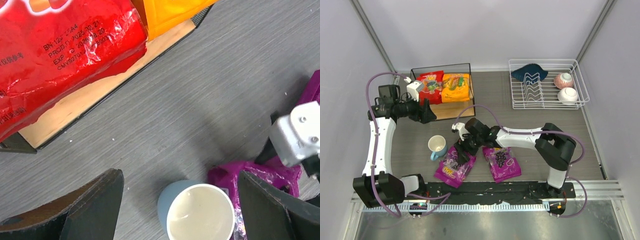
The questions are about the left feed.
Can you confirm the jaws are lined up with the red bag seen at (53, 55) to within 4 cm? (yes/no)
No
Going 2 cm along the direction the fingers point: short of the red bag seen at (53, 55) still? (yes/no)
Yes
